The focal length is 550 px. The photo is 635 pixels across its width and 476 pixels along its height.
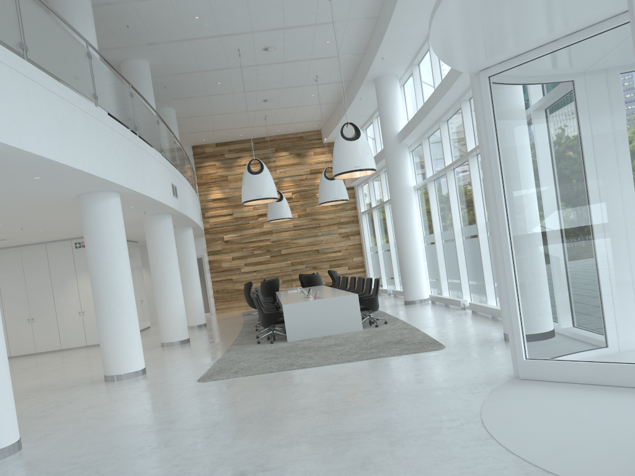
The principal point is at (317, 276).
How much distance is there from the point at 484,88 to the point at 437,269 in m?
9.53

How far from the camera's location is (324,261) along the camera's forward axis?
72.2ft

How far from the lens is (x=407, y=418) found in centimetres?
481

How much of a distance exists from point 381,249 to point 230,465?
16523 mm

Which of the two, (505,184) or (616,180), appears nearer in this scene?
(616,180)

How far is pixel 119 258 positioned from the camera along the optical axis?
9.04 m

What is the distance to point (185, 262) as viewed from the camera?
54.3 ft

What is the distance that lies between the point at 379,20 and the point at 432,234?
18.0 feet

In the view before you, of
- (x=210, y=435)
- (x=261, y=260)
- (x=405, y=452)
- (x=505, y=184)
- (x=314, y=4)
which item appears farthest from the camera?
(x=261, y=260)

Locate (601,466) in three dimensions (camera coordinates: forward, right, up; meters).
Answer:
(3.31, 1.71, -1.15)

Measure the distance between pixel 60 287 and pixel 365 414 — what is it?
1285cm

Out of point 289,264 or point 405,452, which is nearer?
point 405,452

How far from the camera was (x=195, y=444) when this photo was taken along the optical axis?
491 cm

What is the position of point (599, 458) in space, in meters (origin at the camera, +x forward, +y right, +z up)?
(3.42, 1.75, -1.14)

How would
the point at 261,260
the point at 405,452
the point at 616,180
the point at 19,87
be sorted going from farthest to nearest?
the point at 261,260 > the point at 19,87 > the point at 616,180 > the point at 405,452

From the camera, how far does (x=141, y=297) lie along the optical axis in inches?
751

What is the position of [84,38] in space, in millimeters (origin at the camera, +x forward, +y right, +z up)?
(8063, -3423, 3491)

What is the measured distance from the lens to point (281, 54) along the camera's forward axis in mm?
13650

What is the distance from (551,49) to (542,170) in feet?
3.51

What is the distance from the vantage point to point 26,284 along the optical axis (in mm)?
15362

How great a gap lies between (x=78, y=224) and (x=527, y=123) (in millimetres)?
10619

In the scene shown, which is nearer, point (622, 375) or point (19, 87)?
point (622, 375)

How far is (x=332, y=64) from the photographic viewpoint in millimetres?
14842
